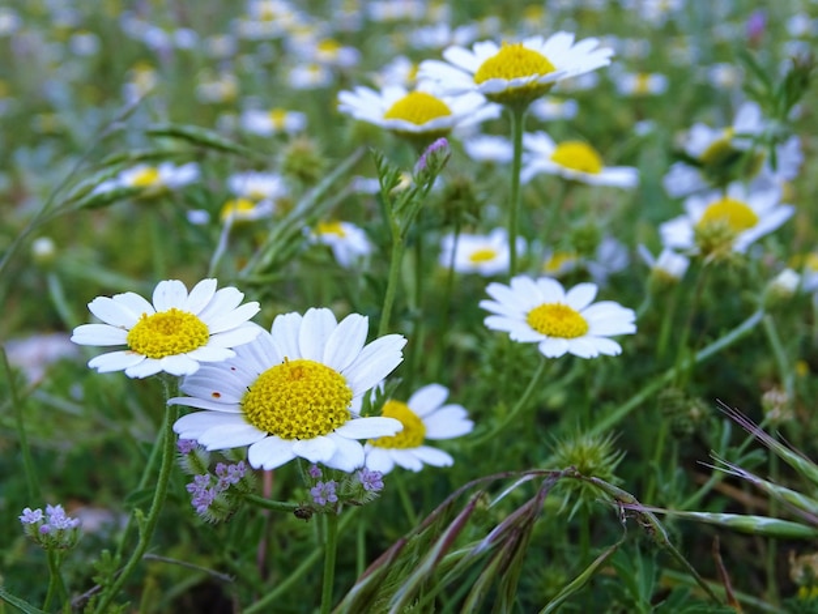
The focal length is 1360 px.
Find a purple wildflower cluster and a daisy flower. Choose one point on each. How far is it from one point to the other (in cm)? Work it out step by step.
Purple wildflower cluster: pixel (343, 489), depth ≈ 15.6 cm
Daisy flower: pixel (294, 392), depth ≈ 15.8 cm
Gap across the image ≈ 1.2 cm
Depth gap = 15.8 - 15.6 = 0.2 cm
Straight-line distance = sqrt(gap across the image^2 + depth gap^2) = sqrt(1.2^2 + 0.2^2) = 1.2 cm
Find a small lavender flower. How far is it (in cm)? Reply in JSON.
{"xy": [50, 527], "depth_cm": 15.9}
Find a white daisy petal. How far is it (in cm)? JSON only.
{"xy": [203, 423], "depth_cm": 15.5}
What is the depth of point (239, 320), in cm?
16.1
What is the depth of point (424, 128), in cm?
21.1
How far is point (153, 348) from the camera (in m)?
0.159
